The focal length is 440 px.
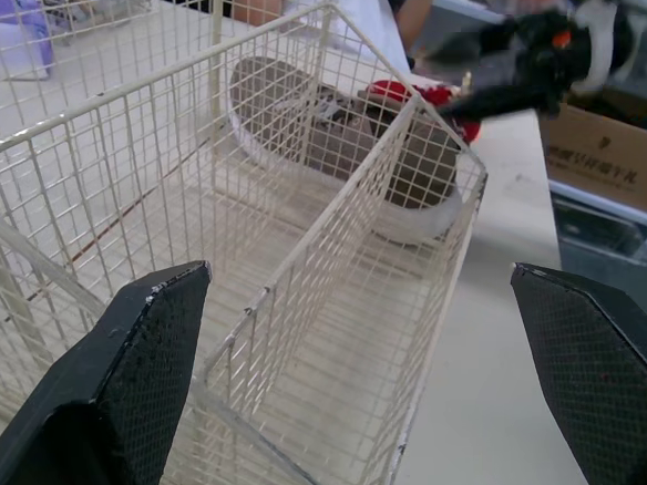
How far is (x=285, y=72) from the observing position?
1.087ft

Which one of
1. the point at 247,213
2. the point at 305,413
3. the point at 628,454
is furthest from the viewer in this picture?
the point at 247,213

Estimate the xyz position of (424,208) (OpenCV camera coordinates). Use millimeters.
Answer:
(84, -28, 363)

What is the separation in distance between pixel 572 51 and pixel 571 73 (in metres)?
0.015

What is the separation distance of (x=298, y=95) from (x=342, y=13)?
0.070 meters

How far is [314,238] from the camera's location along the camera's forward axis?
0.568 ft

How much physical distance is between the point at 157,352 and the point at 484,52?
0.336m

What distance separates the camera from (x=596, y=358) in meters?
0.069

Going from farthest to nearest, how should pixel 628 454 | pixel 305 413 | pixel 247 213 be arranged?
pixel 247 213 > pixel 305 413 > pixel 628 454

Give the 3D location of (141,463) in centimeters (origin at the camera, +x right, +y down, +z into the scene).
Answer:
(-2.7, 3.3, 6.5)

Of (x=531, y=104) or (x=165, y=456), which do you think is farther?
(x=531, y=104)

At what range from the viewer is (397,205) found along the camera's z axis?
0.366 m

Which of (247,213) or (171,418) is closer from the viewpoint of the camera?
(171,418)

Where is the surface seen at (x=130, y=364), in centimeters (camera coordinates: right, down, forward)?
(-2.7, 1.7, 6.1)

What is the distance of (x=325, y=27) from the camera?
11.60 inches

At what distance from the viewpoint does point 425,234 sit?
379 millimetres

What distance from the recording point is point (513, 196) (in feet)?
1.614

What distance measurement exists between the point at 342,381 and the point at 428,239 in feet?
0.513

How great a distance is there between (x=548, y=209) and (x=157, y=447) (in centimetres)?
50.6

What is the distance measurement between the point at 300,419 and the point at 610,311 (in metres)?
0.222

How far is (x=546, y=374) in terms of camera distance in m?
0.084

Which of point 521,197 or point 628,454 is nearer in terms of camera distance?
point 628,454

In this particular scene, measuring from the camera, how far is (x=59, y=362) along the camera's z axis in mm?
60
